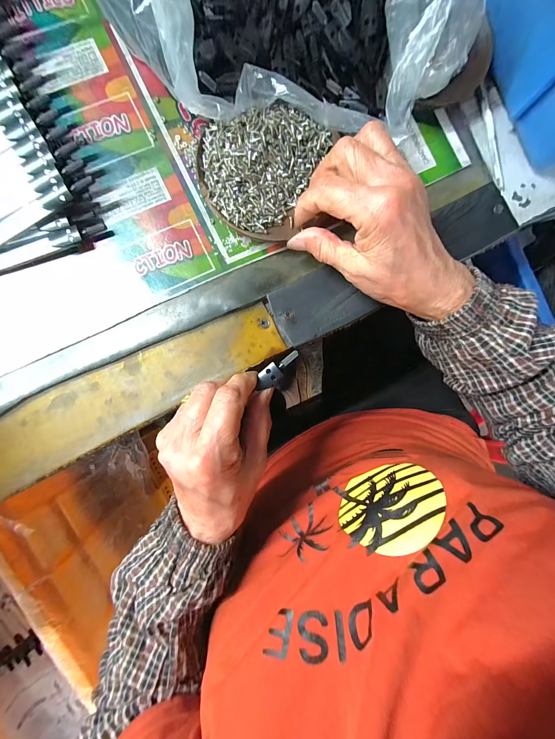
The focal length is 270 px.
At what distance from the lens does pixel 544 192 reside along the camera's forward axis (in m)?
0.256

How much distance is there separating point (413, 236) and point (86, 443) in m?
0.271

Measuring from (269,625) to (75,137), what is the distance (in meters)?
0.381

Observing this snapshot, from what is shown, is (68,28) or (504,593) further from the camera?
(68,28)

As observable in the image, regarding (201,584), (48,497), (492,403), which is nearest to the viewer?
(201,584)

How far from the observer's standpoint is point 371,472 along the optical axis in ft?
0.805

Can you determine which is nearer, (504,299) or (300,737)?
(300,737)

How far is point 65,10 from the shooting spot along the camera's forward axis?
21.7cm

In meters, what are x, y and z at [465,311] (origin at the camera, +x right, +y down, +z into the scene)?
(0.130, -0.040, 0.190)

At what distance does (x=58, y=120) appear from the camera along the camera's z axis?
8.40 inches

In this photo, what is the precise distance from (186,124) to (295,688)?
0.394m

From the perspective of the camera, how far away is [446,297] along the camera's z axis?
0.190m

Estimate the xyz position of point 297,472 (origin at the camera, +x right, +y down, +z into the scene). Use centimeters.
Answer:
(2.3, 12.2, 32.4)

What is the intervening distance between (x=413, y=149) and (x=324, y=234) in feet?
0.458

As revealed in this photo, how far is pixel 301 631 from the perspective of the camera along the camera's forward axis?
0.167m

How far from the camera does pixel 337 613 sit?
171 mm

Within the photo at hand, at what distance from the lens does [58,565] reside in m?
0.367

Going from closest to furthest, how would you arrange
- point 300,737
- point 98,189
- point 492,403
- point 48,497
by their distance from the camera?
1. point 300,737
2. point 98,189
3. point 492,403
4. point 48,497

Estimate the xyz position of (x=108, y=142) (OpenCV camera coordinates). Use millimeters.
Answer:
(-135, -182, 220)

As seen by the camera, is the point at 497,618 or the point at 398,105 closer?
the point at 497,618

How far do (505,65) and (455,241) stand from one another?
159 mm

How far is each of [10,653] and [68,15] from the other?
90.2cm

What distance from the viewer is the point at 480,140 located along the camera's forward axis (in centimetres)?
25.1
